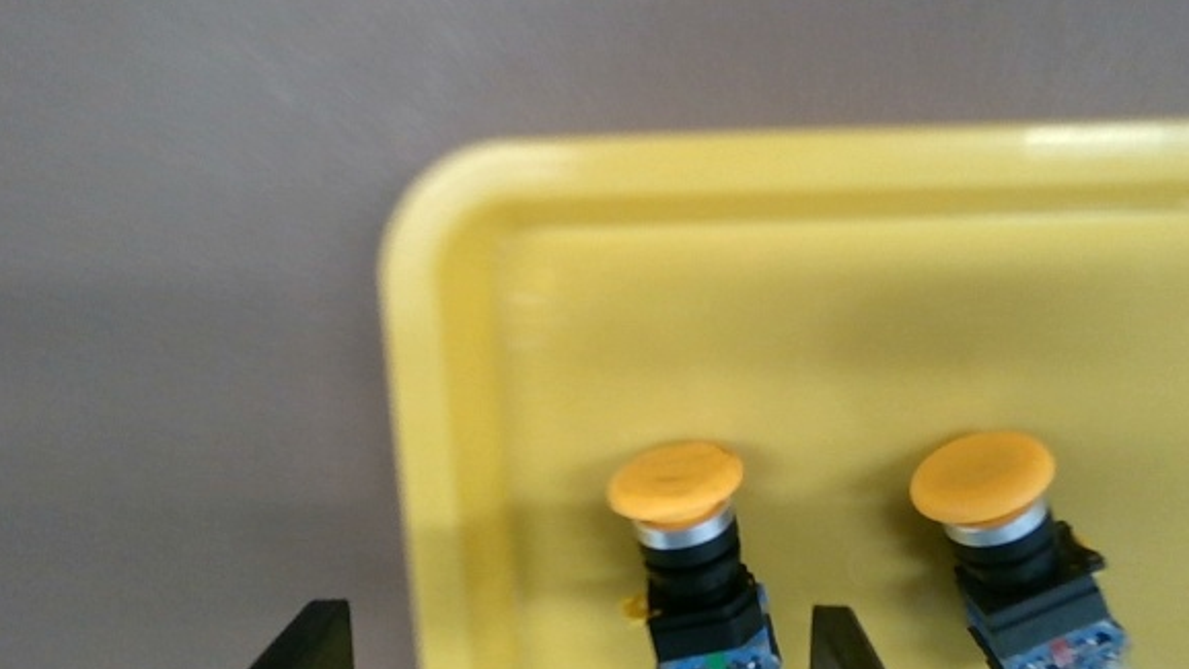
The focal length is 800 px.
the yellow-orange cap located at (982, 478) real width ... 4 centimetres
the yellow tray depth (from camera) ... 23 centimetres
